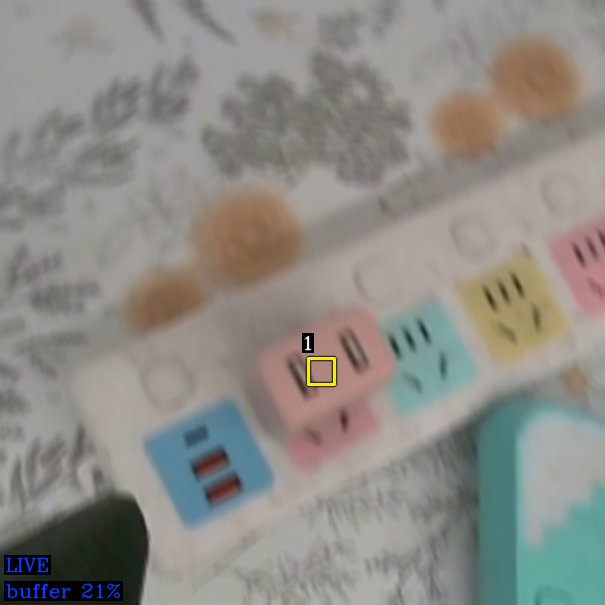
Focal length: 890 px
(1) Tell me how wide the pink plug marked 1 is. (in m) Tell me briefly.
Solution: The pink plug marked 1 measures 0.027 m across.
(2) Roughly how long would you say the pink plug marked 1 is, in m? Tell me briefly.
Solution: The physical length of the pink plug marked 1 comes to roughly 0.041 m.
